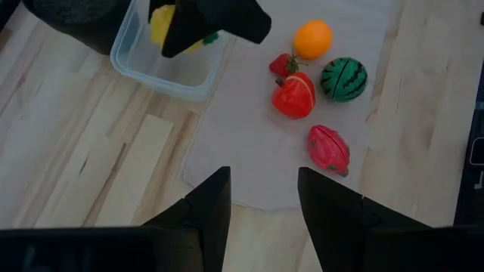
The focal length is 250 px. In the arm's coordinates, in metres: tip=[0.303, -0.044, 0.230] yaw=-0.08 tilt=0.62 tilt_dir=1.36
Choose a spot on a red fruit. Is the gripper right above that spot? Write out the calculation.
Red fruit: at (284, 66)
Going straight down, the gripper lands at: (235, 196)
Error right in the picture ≈ 0.067 m
Error up in the picture ≈ 0.182 m
Picture right, in the arm's axes = (cos(yaw), sin(yaw)) = (cos(-0.08), sin(-0.08)) = (0.997, -0.080)
Picture up, in the arm's axes = (-sin(yaw), cos(yaw)) = (0.080, 0.997)
Move = error right × picture right + error up × picture up = 0.067 × (0.997, -0.080) + 0.182 × (0.080, 0.997) = (0.081, 0.176) m
Goal = tip + move = (0.303, -0.044) + (0.081, 0.176) = (0.384, 0.132) m
Distance to move = √(0.081² + 0.176²) = 0.194 m
Lined up (within 0.02 m)? 0.194 ≥ 0.02, so no
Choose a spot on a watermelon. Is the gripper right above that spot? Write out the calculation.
Watermelon: at (343, 80)
Going straight down, the gripper lands at: (235, 196)
Error right in the picture ≈ 0.138 m
Error up in the picture ≈ 0.148 m
Picture right, in the arm's axes = (cos(yaw), sin(yaw)) = (cos(-0.08), sin(-0.08)) = (0.997, -0.080)
Picture up, in the arm's axes = (-sin(yaw), cos(yaw)) = (0.080, 0.997)
Move = error right × picture right + error up × picture up = 0.138 × (0.997, -0.080) + 0.148 × (0.080, 0.997) = (0.149, 0.137) m
Goal = tip + move = (0.303, -0.044) + (0.149, 0.137) = (0.452, 0.093) m
Distance to move = √(0.149² + 0.137²) = 0.202 m
Lined up (within 0.02 m)? 0.202 ≥ 0.02, so no
